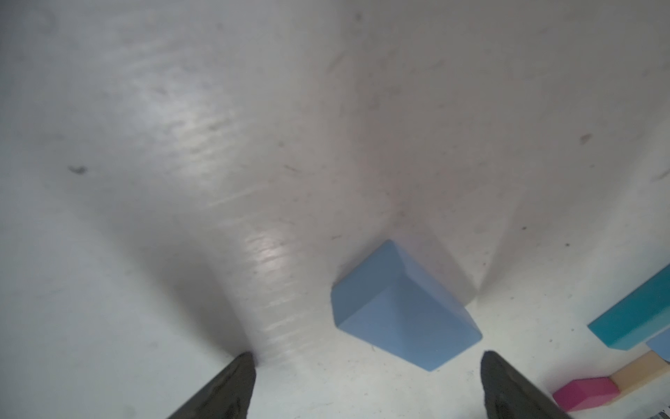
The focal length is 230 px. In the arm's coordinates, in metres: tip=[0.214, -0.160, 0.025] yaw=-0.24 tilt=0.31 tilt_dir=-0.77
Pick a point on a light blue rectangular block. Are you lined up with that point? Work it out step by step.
Light blue rectangular block: at (394, 307)
Spot straight below the gripper: (343, 328)
Offset right in the image ≈ 0.014 m
Offset up in the image ≈ 0.030 m
Image right, in the arm's axes = (cos(yaw), sin(yaw)) = (cos(-0.24), sin(-0.24)) = (0.971, -0.238)
Image up, in the arm's axes = (-sin(yaw), cos(yaw)) = (0.238, 0.971)
Move = offset right * image right + offset up * image up = 0.014 * (0.971, -0.238) + 0.030 * (0.238, 0.971) = (0.021, 0.026) m
New position = tip + move = (0.214, -0.160) + (0.021, 0.026) = (0.235, -0.134) m
Distance to move = sqrt(0.021^2 + 0.026^2) = 0.033 m
Lined up (within 0.02 m)? 0.033 >= 0.02, so no
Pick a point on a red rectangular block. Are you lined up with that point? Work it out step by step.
Red rectangular block: at (587, 393)
Spot straight below the gripper: (343, 328)
Offset right in the image ≈ 0.228 m
Offset up in the image ≈ -0.159 m
Image right, in the arm's axes = (cos(yaw), sin(yaw)) = (cos(-0.24), sin(-0.24)) = (0.971, -0.238)
Image up, in the arm's axes = (-sin(yaw), cos(yaw)) = (0.238, 0.971)
Move = offset right * image right + offset up * image up = 0.228 * (0.971, -0.238) + (-0.159) * (0.238, 0.971) = (0.184, -0.209) m
New position = tip + move = (0.214, -0.160) + (0.184, -0.209) = (0.398, -0.369) m
Distance to move = sqrt(0.184^2 + (-0.209)^2) = 0.278 m
Lined up (within 0.02 m)? 0.278 >= 0.02, so no
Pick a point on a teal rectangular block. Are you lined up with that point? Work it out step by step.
Teal rectangular block: at (622, 317)
Spot straight below the gripper: (343, 328)
Offset right in the image ≈ 0.173 m
Offset up in the image ≈ -0.035 m (measured in the arm's xy plane; from this camera angle, the point appears above the landing spot)
Image right, in the arm's axes = (cos(yaw), sin(yaw)) = (cos(-0.24), sin(-0.24)) = (0.971, -0.238)
Image up, in the arm's axes = (-sin(yaw), cos(yaw)) = (0.238, 0.971)
Move = offset right * image right + offset up * image up = 0.173 * (0.971, -0.238) + (-0.035) * (0.238, 0.971) = (0.160, -0.075) m
New position = tip + move = (0.214, -0.160) + (0.160, -0.075) = (0.374, -0.235) m
Distance to move = sqrt(0.160^2 + (-0.075)^2) = 0.177 m
Lined up (within 0.02 m)? 0.177 >= 0.02, so no
